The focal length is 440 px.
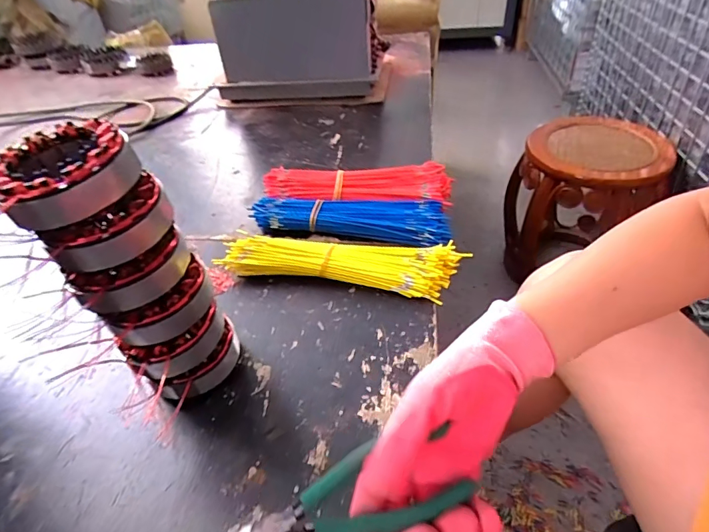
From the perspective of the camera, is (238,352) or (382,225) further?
(382,225)

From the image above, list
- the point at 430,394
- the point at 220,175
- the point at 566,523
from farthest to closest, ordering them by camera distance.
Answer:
the point at 566,523, the point at 220,175, the point at 430,394

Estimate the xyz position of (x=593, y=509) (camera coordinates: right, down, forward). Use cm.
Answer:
(43.8, 44.5, 81.0)

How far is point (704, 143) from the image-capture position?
91.3 centimetres

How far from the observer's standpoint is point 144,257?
0.32 meters

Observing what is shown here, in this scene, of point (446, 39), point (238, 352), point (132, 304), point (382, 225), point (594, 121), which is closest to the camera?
point (132, 304)

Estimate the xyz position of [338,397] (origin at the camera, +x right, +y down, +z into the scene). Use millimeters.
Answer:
(-14, 117, 392)

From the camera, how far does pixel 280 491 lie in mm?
339

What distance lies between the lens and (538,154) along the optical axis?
1.00 meters

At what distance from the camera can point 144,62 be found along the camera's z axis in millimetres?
1104

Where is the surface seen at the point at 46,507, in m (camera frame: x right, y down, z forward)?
(-0.242, 0.189, 0.348)

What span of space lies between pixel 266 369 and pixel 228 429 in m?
0.07

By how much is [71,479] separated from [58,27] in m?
1.91

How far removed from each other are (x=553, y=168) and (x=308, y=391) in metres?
0.84

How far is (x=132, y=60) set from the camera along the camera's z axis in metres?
1.15

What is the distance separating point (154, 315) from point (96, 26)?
2088 mm

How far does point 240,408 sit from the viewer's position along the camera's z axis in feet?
1.30

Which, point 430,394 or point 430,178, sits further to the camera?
point 430,178

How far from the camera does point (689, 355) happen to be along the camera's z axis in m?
0.40

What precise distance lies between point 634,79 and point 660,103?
6.03 inches

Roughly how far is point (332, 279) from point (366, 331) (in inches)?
3.22

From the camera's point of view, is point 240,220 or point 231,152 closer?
point 240,220

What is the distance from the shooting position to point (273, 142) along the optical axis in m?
0.79
